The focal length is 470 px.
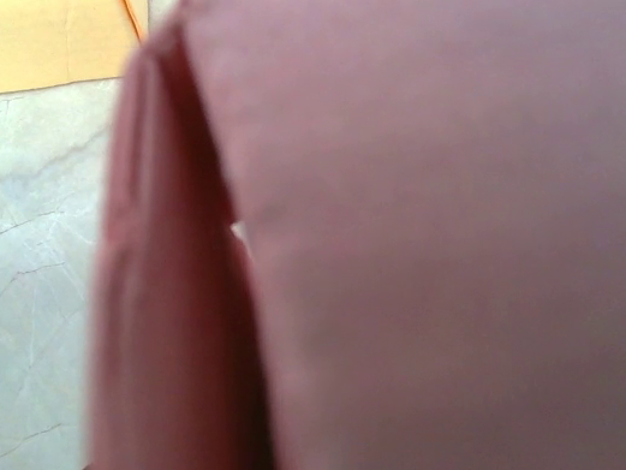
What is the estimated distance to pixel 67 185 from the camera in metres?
0.134

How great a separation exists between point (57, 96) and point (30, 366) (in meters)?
0.083

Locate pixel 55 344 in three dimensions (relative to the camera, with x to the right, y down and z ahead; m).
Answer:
(-0.066, 0.028, 0.118)

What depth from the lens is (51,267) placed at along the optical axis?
12.5cm

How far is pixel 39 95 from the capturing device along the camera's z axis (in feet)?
0.474

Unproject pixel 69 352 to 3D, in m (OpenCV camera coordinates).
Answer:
(-0.062, 0.030, 0.118)

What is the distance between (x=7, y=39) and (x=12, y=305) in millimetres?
75

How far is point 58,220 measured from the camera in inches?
5.12

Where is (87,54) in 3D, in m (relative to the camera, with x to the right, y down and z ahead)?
(-0.068, -0.054, 0.137)

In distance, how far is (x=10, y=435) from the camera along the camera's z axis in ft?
0.364

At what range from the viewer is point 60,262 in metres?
0.126

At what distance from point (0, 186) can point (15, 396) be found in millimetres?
60

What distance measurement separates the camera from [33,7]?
0.121 meters

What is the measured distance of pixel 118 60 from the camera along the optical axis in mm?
142

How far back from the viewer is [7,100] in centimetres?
14.4

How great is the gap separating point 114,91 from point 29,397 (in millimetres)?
91
